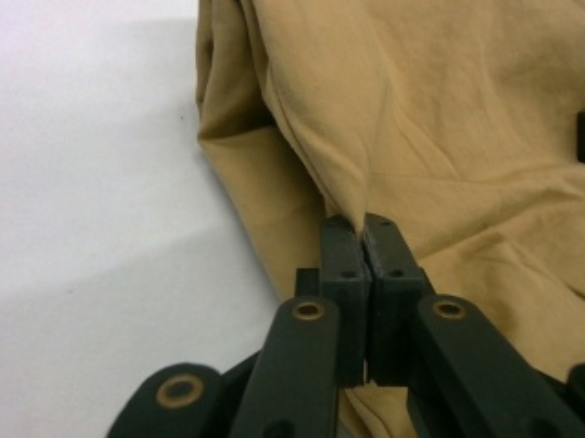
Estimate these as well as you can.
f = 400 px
- how far away is the spot at pixel (381, 261) from the camera in this shot
- 0.076 m
- How far off is the spot at pixel (262, 302) from the spot at pixel (346, 261)?
- 0.045 m
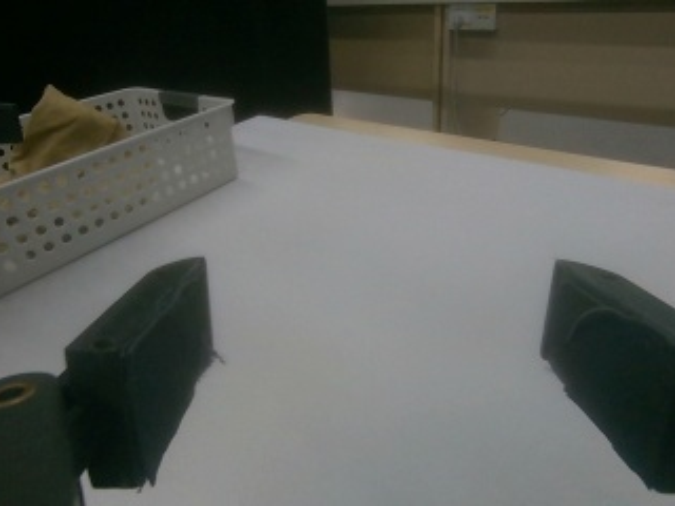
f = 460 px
- how far away is the basket at pixel (89, 195) from the camera in this shot
- 0.384 m
- How far off is the basket at pixel (89, 195) from the cloth at pixel (62, 121)?
- 0.101 m
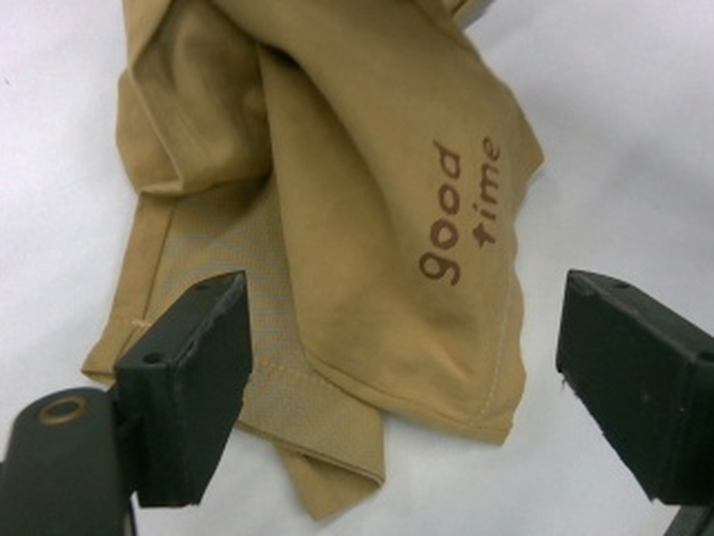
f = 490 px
- how far away is the cloth at pixel (342, 336) from the camera in this shot
- 0.161 m
- How far off is the cloth at pixel (342, 336) from the spot at pixel (197, 260)?
- 0.058 m
